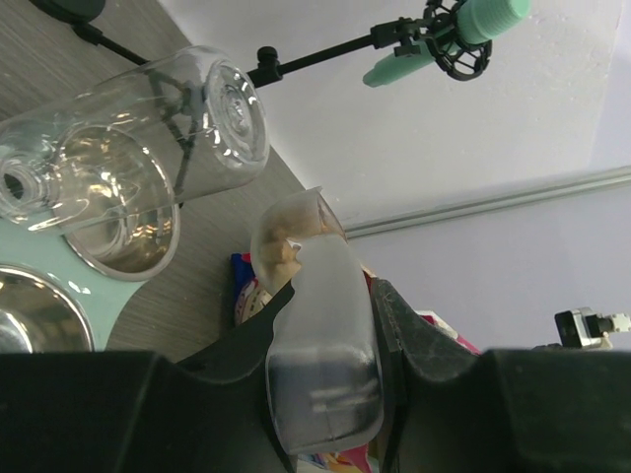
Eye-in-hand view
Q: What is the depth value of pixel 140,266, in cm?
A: around 37.6 centimetres
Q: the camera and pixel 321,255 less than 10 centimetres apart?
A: no
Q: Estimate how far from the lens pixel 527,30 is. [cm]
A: around 60.6 centimetres
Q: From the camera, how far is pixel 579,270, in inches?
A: around 33.2 inches
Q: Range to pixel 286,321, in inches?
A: around 4.1 inches
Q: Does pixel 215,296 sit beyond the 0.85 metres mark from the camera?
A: no
